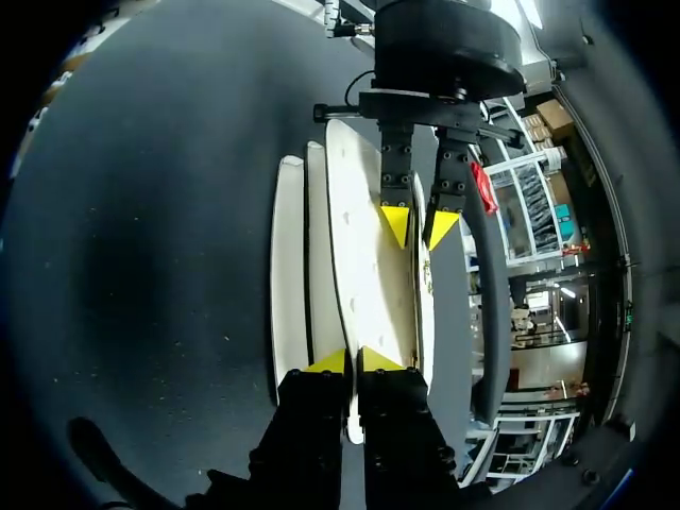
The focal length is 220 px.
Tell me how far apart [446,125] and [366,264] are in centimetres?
10.4

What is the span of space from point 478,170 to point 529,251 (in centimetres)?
189.0

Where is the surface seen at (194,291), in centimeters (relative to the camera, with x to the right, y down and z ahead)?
(-9.0, 1.6, 10.5)

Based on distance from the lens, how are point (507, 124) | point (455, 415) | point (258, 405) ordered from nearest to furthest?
point (258, 405) → point (455, 415) → point (507, 124)

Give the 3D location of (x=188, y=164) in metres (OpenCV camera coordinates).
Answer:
(-0.107, -0.065, 0.107)

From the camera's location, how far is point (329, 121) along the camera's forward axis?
130 mm

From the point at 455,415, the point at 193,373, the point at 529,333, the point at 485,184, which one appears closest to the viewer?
the point at 193,373

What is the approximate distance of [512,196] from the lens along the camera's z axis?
2.339m

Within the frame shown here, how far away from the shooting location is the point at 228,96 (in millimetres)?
129

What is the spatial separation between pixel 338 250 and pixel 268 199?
7.8 centimetres

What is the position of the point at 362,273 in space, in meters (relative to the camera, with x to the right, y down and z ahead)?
(0.006, 0.006, 0.127)

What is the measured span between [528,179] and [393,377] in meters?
3.022

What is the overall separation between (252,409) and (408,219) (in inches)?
6.81

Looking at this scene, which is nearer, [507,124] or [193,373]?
[193,373]

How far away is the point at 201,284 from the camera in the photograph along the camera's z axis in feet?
0.358

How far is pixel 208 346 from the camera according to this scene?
0.105 metres

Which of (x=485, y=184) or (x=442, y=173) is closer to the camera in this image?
(x=442, y=173)

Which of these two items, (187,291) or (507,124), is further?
(507,124)

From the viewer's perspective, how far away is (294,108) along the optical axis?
0.593 feet

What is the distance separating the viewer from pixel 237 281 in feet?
0.415

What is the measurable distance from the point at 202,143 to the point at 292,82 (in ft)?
0.464

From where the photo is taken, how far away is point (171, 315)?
0.092m

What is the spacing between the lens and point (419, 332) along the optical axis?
0.154m
